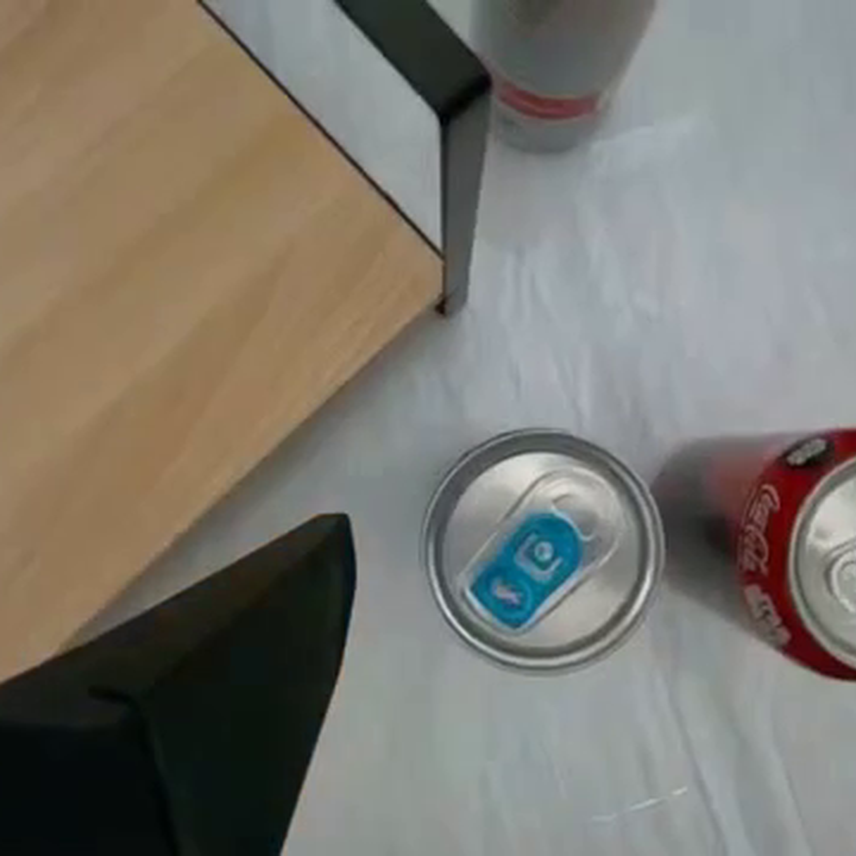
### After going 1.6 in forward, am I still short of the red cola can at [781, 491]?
yes

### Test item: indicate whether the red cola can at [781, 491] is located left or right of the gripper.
right

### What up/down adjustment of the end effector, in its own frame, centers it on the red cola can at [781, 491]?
down 1.0 in

